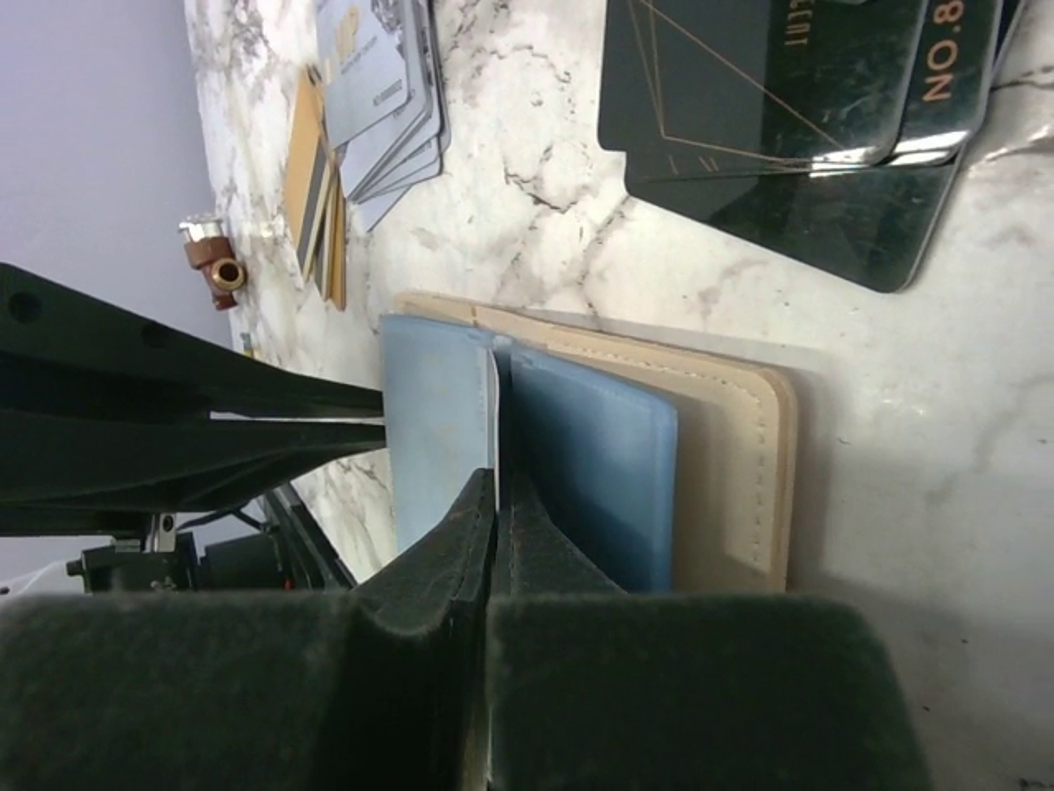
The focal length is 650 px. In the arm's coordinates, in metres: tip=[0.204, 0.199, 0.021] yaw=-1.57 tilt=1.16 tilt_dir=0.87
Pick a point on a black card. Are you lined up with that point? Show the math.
Black card: at (763, 81)
Where the gripper would land if lowered straight down: (547, 475)
Gap right in the picture ≈ 0.062 m
Gap up in the picture ≈ 0.074 m
Picture right, in the arm's axes = (cos(yaw), sin(yaw)) = (cos(-1.57), sin(-1.57)) = (0.001, -1.000)
Picture up, in the arm's axes = (-sin(yaw), cos(yaw)) = (1.000, 0.001)
Move = gap right · picture right + gap up · picture up = 0.062 · (0.001, -1.000) + 0.074 · (1.000, 0.001) = (0.074, -0.062) m
Goal = tip + move = (0.204, 0.199) + (0.074, -0.062) = (0.278, 0.137) m
Length of the move = √(0.074² + (-0.062)²) = 0.097 m
Lined up (within 0.02 m)? 0.097 ≥ 0.02, so no
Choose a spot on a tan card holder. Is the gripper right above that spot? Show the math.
Tan card holder: at (736, 407)
Where the gripper would land if lowered straight down: (547, 475)
Gap right in the picture ≈ 0.060 m
Gap up in the picture ≈ 0.030 m
Picture right, in the arm's axes = (cos(yaw), sin(yaw)) = (cos(-1.57), sin(-1.57)) = (0.001, -1.000)
Picture up, in the arm's axes = (-sin(yaw), cos(yaw)) = (1.000, 0.001)
Move = gap right · picture right + gap up · picture up = 0.060 · (0.001, -1.000) + 0.030 · (1.000, 0.001) = (0.030, -0.060) m
Goal = tip + move = (0.204, 0.199) + (0.030, -0.060) = (0.234, 0.139) m
Length of the move = √(0.030² + (-0.060)²) = 0.067 m
Lined up (within 0.02 m)? 0.067 ≥ 0.02, so no
